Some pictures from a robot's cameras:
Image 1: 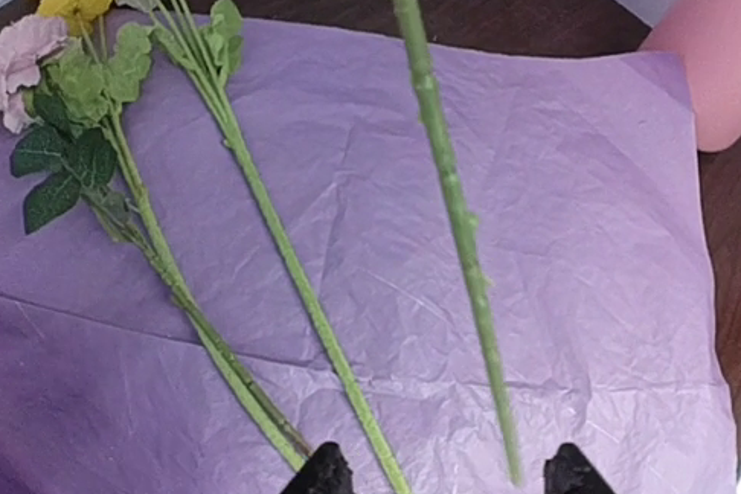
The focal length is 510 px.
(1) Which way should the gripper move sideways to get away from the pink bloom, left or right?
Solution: right
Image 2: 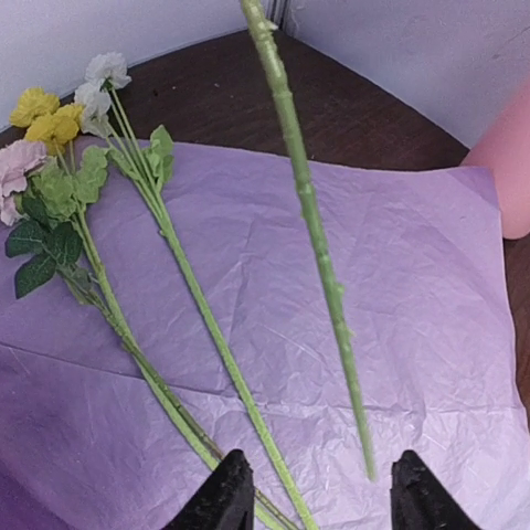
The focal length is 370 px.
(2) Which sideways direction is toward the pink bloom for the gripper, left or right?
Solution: left
